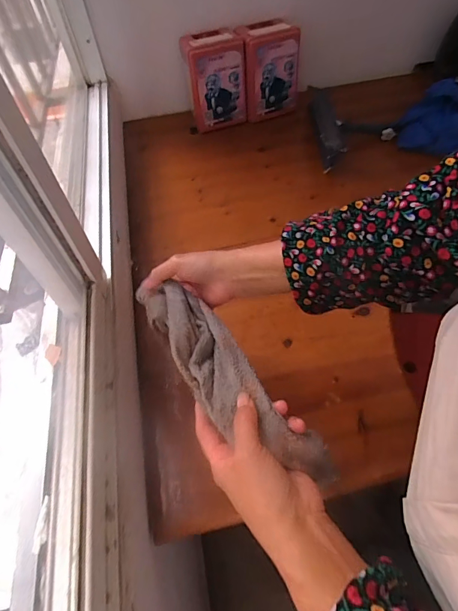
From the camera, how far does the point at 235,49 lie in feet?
2.623

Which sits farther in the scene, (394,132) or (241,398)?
(394,132)

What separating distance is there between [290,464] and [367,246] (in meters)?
0.205

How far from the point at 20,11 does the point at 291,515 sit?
4.055 feet

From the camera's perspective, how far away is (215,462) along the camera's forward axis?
13.32 inches

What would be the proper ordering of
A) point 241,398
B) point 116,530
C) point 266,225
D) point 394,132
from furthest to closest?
point 394,132, point 266,225, point 116,530, point 241,398

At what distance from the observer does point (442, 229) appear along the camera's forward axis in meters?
0.315

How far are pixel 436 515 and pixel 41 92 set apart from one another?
1127 mm

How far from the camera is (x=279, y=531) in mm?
284

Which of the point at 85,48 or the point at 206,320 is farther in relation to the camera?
the point at 85,48

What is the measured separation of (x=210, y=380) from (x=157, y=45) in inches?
33.86

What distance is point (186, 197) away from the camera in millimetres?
820

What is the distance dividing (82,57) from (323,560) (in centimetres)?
104.5

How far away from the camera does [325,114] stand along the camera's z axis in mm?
944

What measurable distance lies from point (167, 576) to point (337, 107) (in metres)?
1.068

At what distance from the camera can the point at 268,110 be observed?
0.955m

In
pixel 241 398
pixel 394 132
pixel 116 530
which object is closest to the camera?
pixel 241 398

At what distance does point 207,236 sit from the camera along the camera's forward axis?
0.788 meters

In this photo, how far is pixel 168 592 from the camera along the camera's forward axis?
61.0 cm

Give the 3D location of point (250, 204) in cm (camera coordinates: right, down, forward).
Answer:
(4.8, -22.4, 79.6)

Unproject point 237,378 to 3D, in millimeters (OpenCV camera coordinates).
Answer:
(8, 65, 369)

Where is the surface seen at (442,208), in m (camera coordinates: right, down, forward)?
(0.182, -0.084, 0.313)

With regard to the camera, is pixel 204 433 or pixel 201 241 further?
pixel 201 241
